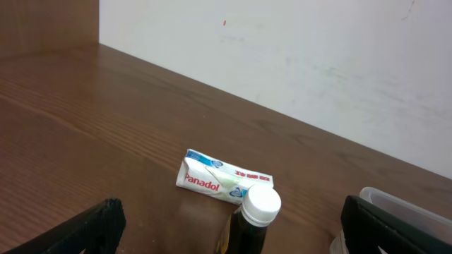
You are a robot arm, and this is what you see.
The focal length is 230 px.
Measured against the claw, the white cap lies right.
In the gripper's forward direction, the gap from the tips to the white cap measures three inches.
